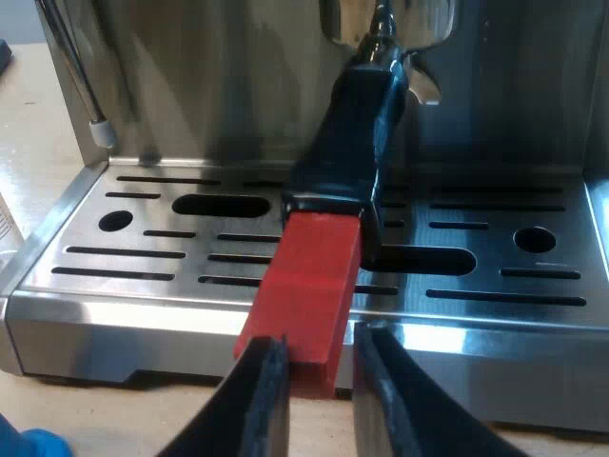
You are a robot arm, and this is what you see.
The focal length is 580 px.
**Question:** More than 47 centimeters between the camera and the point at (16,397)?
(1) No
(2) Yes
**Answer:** 1

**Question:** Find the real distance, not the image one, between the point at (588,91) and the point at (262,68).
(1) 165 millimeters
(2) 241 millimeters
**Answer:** 1

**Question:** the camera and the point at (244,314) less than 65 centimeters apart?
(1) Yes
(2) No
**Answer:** 1

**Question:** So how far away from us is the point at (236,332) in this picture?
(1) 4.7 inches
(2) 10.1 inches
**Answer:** 2

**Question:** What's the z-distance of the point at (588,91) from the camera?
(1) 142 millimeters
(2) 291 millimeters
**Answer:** 2

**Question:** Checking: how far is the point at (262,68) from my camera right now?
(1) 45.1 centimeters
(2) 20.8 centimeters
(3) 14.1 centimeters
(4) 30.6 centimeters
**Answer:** 4

